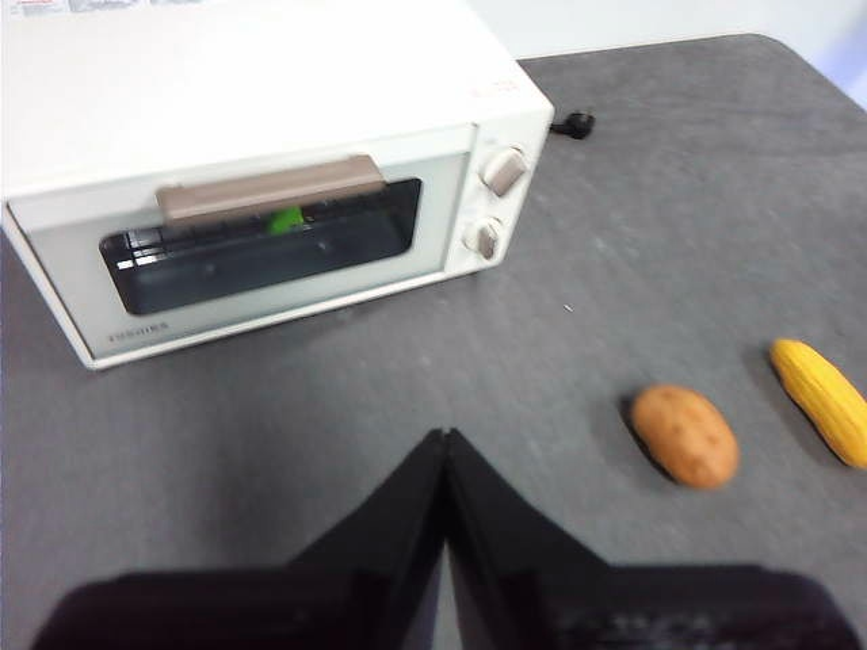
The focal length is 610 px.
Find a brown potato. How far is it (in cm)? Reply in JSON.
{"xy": [682, 427], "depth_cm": 48.6}
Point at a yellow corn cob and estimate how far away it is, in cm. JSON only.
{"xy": [832, 402], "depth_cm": 54.3}
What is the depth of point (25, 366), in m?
0.497
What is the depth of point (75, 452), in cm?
46.1
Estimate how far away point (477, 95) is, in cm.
44.6
